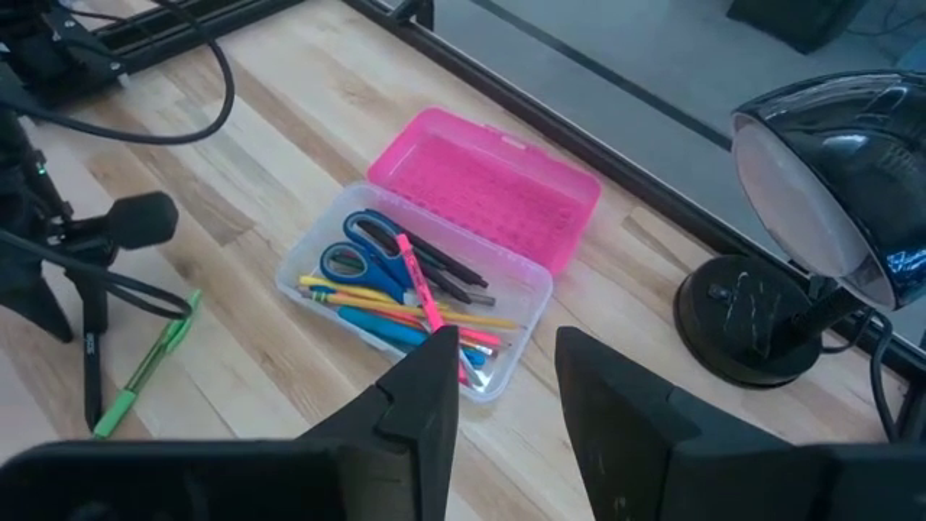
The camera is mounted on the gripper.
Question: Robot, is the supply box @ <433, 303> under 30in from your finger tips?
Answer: Yes

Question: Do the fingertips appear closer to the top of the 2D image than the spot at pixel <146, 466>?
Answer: Yes

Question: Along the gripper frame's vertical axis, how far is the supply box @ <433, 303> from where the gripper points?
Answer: 4.7in down

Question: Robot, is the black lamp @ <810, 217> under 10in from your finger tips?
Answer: Yes

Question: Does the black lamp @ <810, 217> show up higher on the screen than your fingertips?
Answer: Yes

